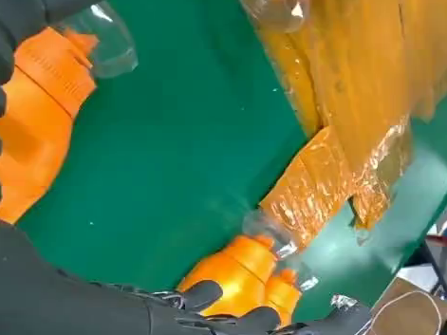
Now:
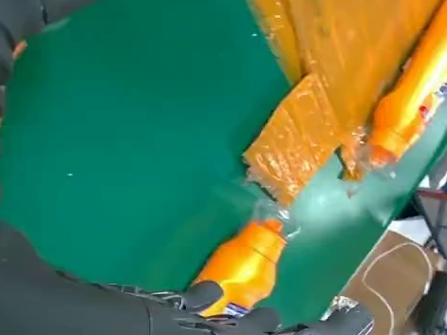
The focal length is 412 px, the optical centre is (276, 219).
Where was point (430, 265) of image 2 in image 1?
[439, 313]
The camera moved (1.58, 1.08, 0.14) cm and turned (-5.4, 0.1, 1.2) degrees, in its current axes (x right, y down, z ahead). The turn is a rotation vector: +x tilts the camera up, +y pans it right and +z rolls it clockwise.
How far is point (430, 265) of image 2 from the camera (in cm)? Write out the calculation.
Same point in image 1: (439, 313)
Lens distortion: small
With the camera's turn undone = (439, 313) rotated by (5.4, -0.1, -1.2) degrees = (437, 270)
Disparity in x = 437 − 430 = 7 px, too small to triangulate
Depth by eye ≈ 80.2 cm
